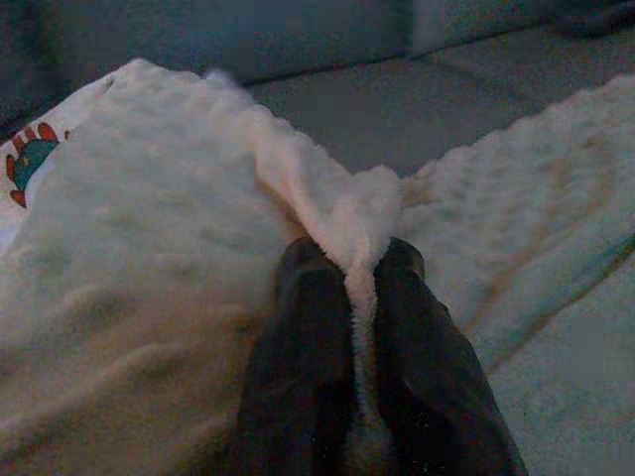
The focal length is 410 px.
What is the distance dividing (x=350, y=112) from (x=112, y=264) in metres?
0.459

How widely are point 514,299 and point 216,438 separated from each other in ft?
0.235

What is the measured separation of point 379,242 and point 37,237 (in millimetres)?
70

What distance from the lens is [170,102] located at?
0.159 metres

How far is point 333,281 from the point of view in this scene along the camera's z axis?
0.070 m

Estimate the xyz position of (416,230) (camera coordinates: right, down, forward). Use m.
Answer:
(0.028, -0.002, 0.118)

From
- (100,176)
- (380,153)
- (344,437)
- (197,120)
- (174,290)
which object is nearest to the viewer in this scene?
(344,437)

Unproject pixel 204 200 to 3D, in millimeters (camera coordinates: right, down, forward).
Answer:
(-32, -10, 110)

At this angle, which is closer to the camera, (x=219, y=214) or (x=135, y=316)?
(x=135, y=316)

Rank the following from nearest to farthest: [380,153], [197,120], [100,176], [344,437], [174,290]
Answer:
1. [344,437]
2. [174,290]
3. [100,176]
4. [197,120]
5. [380,153]

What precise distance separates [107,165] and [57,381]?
7.1cm

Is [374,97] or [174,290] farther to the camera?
[374,97]

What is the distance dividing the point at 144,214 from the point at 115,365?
0.044 meters

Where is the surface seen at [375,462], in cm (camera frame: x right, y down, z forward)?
(0.8, 3.4, 6.0)

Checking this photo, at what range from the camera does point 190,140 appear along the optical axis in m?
0.137

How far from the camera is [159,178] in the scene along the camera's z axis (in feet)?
0.382

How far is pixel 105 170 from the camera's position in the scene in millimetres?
114

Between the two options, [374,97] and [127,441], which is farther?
[374,97]

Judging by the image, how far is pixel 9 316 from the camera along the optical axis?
0.069 m

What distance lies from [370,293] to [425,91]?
51.8cm

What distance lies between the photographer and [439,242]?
11.4 cm

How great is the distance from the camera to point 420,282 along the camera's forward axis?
0.236ft

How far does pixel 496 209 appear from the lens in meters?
0.125
